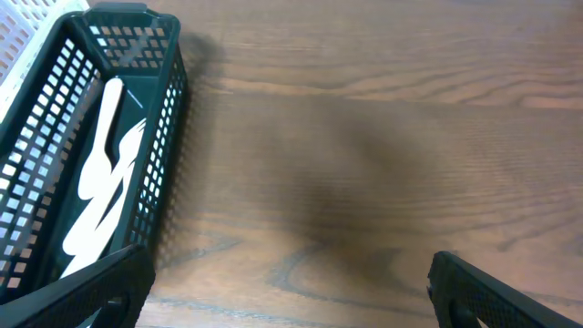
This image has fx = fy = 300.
Question: For alignment with the white spoon near (96, 171), is a rightward move of the end effector required? Answer yes or no.
Answer: no

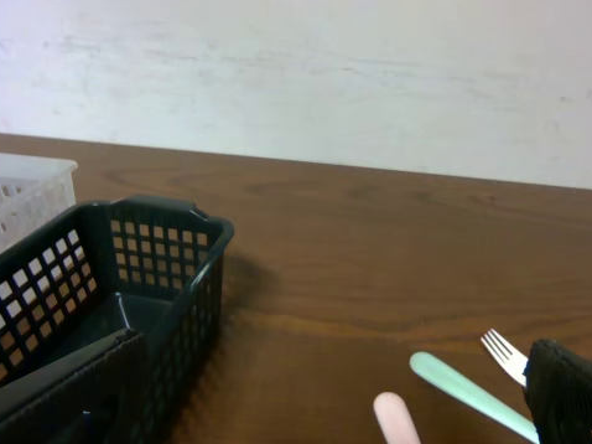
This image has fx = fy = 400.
Question: For alignment with the white bin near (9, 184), is a rightward move of the end effector required? Answer yes or no.
Answer: no

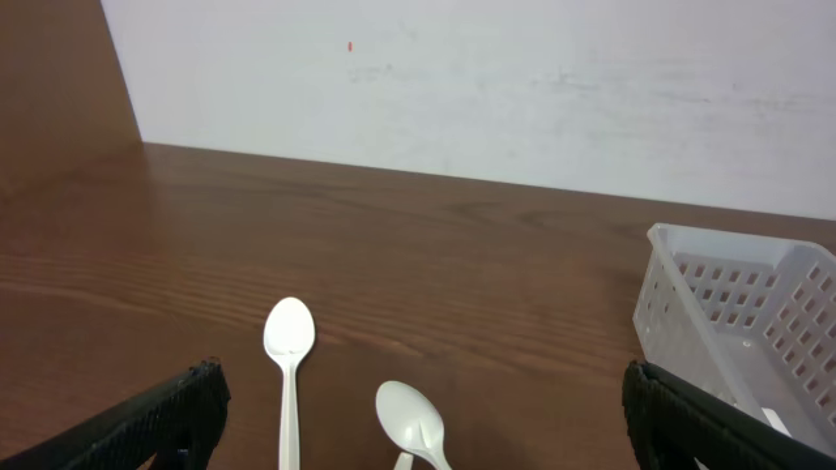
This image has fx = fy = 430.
Question: For alignment with the white bin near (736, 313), is a rightward move of the end effector required? Answer yes or no.
Answer: yes

